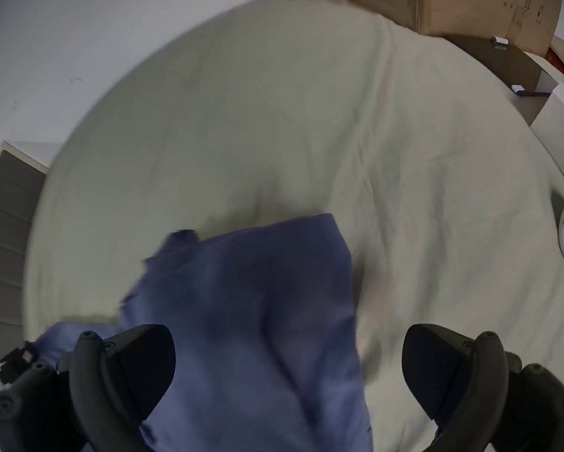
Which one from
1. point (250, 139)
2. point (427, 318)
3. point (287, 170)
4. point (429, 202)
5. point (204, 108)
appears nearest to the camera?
point (427, 318)

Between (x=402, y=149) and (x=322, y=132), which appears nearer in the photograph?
(x=402, y=149)

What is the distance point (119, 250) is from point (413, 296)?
28.2 cm

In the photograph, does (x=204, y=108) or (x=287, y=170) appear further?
(x=204, y=108)

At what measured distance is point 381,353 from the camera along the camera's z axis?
0.108m

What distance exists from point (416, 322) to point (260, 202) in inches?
5.49

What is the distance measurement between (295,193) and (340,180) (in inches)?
1.39

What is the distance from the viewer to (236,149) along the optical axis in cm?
18.9

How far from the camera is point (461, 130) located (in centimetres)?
13.4

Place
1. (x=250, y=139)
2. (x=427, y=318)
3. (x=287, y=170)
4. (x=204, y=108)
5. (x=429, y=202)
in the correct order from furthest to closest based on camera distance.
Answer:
(x=204, y=108) > (x=250, y=139) > (x=287, y=170) > (x=429, y=202) > (x=427, y=318)

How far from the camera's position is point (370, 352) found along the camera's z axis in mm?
110

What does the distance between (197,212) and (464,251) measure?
0.213 metres

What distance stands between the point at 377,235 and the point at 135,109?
1.530 feet

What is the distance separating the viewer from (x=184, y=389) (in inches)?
4.68

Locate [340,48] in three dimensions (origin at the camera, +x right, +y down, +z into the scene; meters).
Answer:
(0.075, -0.232, 0.209)

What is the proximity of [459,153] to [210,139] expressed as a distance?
0.776 ft

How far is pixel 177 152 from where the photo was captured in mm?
215

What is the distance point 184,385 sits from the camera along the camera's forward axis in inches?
4.71

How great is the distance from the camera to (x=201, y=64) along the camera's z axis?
295mm

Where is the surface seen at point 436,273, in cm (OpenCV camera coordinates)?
(10.0, 3.1, 11.3)

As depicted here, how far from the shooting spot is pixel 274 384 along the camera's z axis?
106 mm

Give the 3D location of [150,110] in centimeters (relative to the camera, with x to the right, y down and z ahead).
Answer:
(-22.6, -19.9, 28.7)

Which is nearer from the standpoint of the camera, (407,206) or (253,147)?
(407,206)
